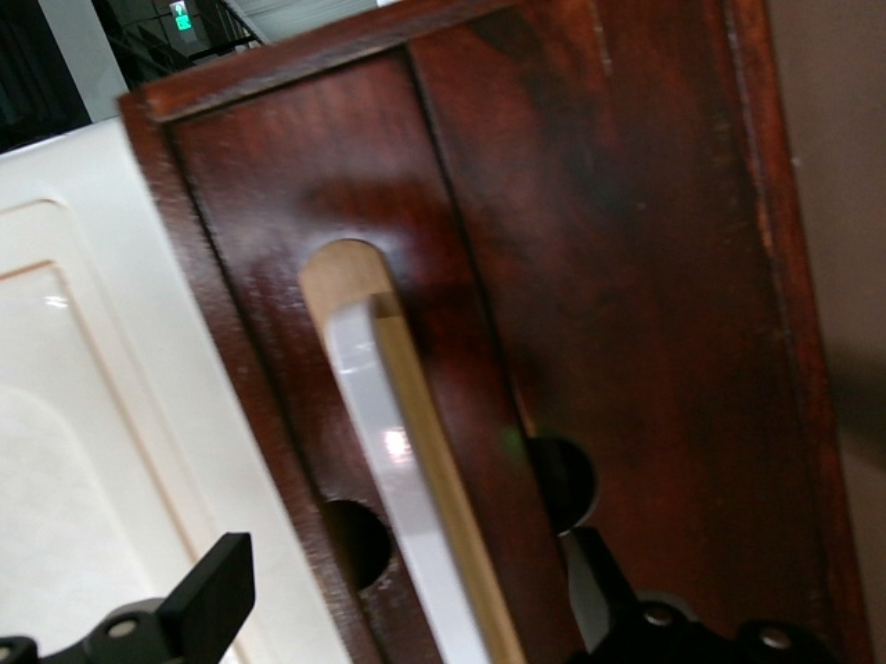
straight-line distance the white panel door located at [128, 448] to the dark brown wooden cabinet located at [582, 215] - 7.2 in
